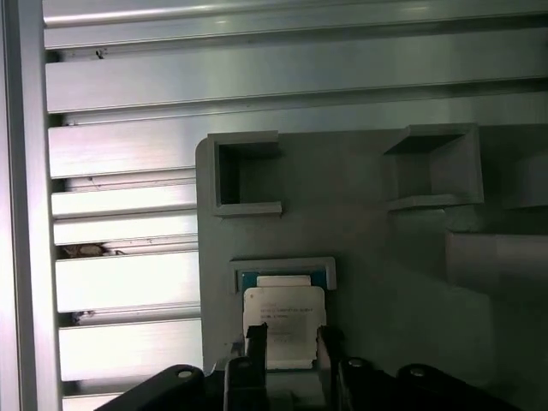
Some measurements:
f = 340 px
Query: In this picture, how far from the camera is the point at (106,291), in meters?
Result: 0.198
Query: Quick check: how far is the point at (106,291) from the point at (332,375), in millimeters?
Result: 144
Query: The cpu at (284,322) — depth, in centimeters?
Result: 17.6
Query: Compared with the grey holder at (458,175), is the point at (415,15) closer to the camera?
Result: No.
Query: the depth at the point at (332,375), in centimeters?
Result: 11.7
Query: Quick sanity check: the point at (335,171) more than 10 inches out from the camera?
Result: No.
